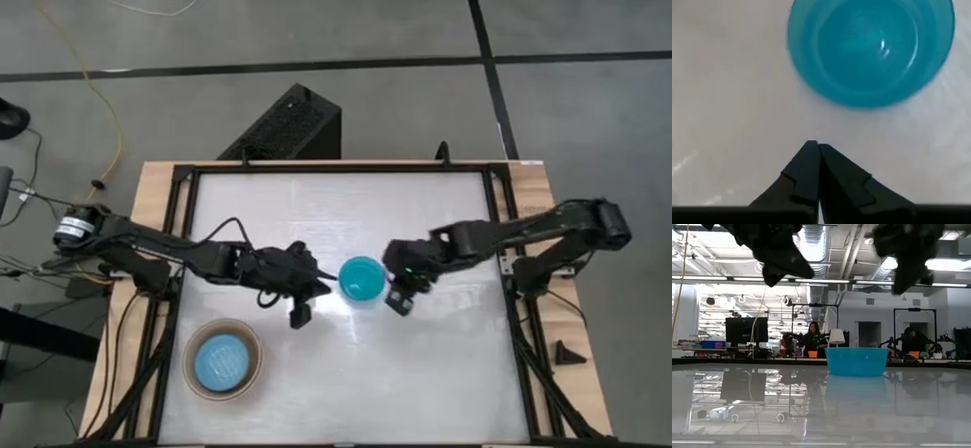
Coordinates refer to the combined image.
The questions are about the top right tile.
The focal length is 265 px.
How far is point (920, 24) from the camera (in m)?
0.225
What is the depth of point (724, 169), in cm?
27.8
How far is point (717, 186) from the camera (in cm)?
28.0
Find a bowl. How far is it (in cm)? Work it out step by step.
Position in the image: (871, 32)
Endpoints: (787, 34), (953, 34)
Apparent size = 953 − 787 = 166 px
Real size ≈ 14.5 cm
Distance = focal length × real size / apparent size = 265 × 14.5 / 166 = 23.1 cm
